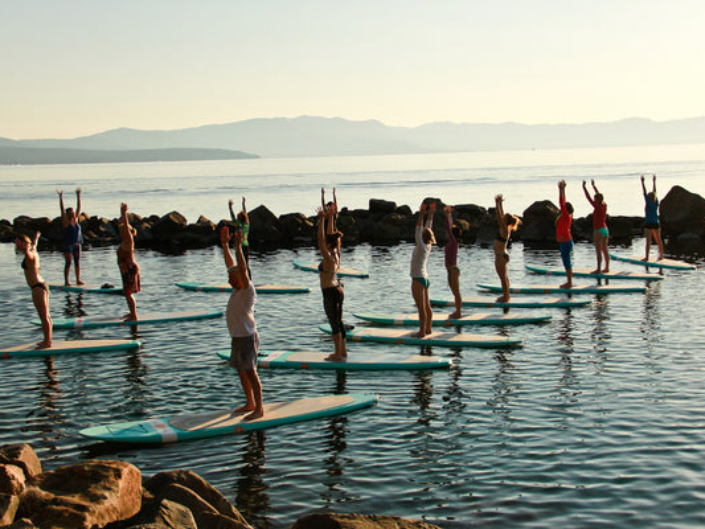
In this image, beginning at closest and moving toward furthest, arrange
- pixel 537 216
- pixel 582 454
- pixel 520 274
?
pixel 582 454 < pixel 520 274 < pixel 537 216

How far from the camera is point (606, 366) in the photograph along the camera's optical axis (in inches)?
579

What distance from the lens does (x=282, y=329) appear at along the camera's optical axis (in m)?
19.2

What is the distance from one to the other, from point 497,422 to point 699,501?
330 cm

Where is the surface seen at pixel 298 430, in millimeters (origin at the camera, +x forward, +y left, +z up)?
(11408, 812, -2482)

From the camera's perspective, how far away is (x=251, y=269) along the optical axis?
106 ft

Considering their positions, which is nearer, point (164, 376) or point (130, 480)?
point (130, 480)

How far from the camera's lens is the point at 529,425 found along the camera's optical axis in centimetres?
1135

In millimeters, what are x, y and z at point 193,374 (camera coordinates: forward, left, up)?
(14711, 3065, -2132)

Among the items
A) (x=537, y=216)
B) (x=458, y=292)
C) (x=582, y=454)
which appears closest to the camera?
(x=582, y=454)

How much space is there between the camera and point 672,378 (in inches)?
540

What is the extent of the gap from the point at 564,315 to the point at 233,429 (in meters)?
11.8

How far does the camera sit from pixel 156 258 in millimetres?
36396

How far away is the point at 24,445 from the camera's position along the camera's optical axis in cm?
924

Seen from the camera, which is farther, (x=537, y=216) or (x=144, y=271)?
(x=537, y=216)

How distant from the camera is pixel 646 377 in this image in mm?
13862

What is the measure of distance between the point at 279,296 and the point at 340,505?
15874 millimetres

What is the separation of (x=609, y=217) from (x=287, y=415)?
116 feet

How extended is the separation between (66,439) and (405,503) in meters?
5.24

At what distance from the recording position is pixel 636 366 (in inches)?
577

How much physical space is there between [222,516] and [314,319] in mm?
12773

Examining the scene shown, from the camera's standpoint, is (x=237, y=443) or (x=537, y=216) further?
(x=537, y=216)

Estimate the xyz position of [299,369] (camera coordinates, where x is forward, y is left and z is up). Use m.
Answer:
(14.88, 1.03, -2.05)
